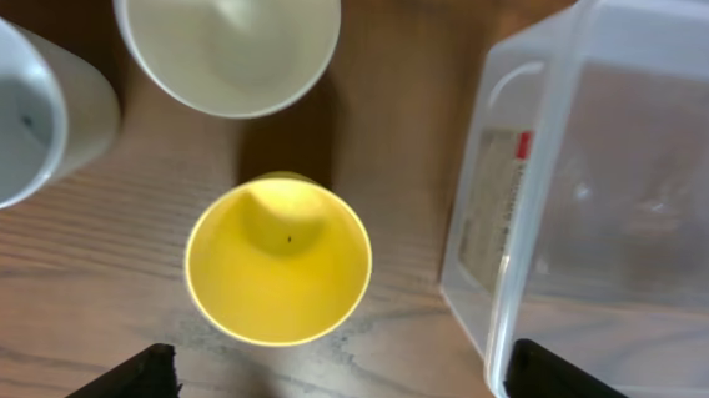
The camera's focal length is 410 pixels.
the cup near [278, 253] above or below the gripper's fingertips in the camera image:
above
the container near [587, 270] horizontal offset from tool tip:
right 18 centimetres
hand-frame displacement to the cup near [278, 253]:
left 3 centimetres / down 6 centimetres / forward 15 centimetres
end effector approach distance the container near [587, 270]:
17 centimetres
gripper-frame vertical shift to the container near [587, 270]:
down 9 centimetres
